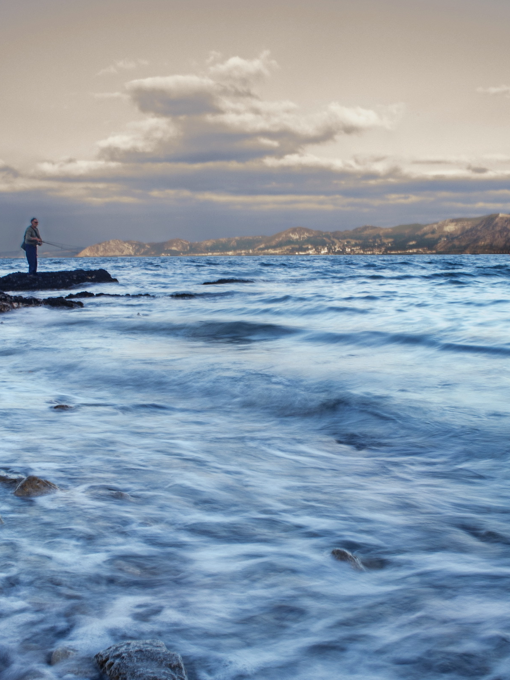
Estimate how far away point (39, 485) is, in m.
3.111
